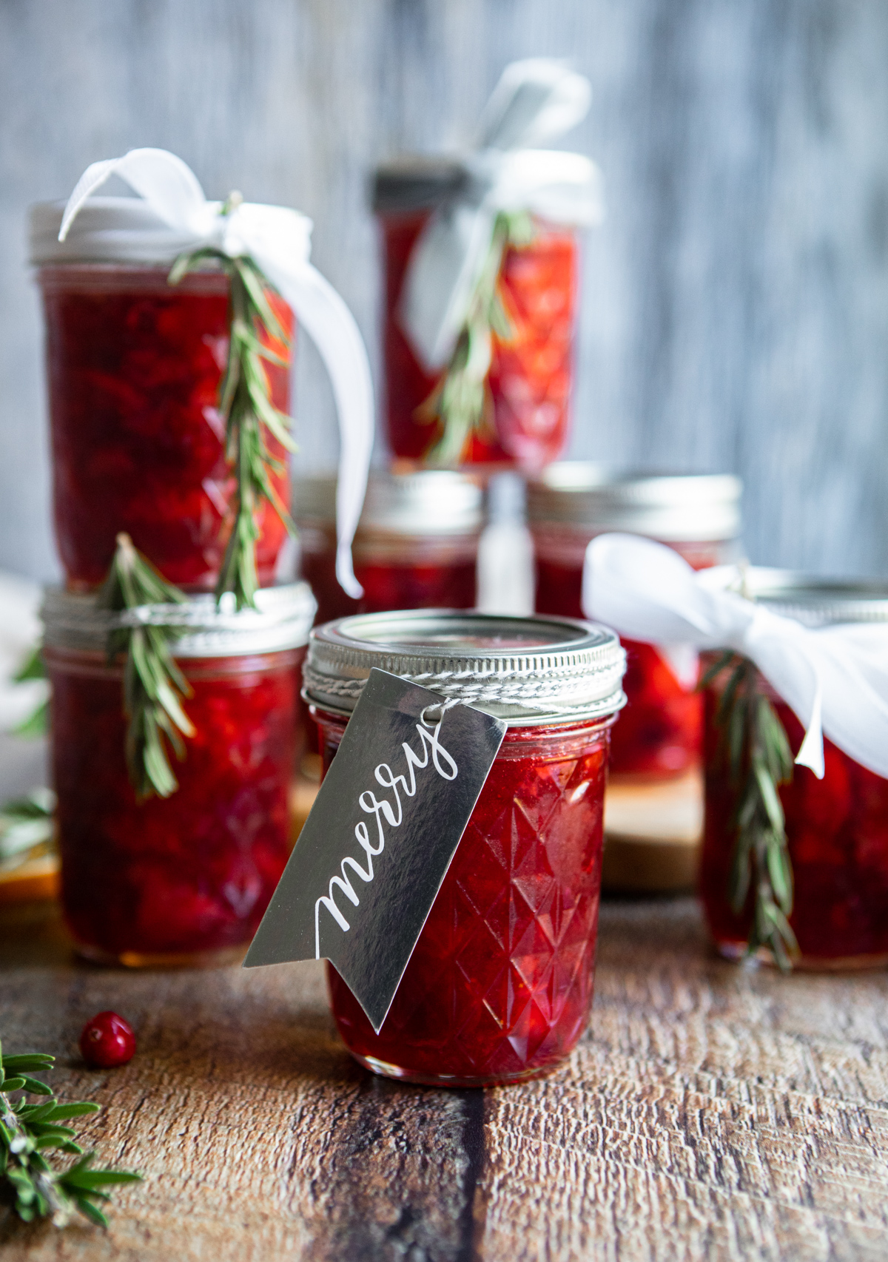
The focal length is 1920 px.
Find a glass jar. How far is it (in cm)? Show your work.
Position in the image: (507, 845)
Edge pixels: (488, 1081), (499, 618)
Apparent size = sqrt((499 - 488)**2 + (1081 - 618)**2) = 463 px
Real size ~ 10.3 cm
Depth = focal length * real size / apparent size = 1920 * 10.3 / 463 = 42.7 cm
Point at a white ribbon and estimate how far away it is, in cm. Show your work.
Position in the image: (282, 270)
Edge pixels: (138, 149), (362, 592)
Apparent size = sqrt((362 - 138)**2 + (592 - 149)**2) = 496 px
Real size ~ 12.1 cm
Depth = focal length * real size / apparent size = 1920 * 12.1 / 496 = 46.8 cm
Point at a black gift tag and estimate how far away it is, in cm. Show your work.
Position in the image: (380, 837)
Edge pixels: (327, 958), (439, 695)
Apparent size = sqrt((439 - 327)**2 + (958 - 695)**2) = 286 px
Real size ~ 6.2 cm
Depth = focal length * real size / apparent size = 1920 * 6.2 / 286 = 41.6 cm
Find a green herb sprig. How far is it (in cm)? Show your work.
Position in the image: (246, 410)
Edge pixels: (234, 194), (253, 607)
Apparent size = sqrt((253 - 234)**2 + (607 - 194)**2) = 413 px
Real size ~ 10.1 cm
Depth = focal length * real size / apparent size = 1920 * 10.1 / 413 = 47.0 cm
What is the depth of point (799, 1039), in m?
0.467
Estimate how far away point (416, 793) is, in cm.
41.3
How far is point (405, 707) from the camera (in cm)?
41.6
